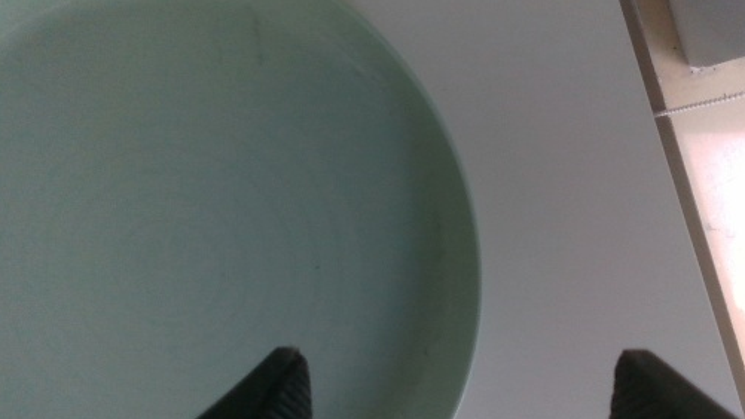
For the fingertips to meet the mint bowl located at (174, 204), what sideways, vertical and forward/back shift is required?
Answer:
left 0.081 m; up 0.006 m; forward 0.085 m
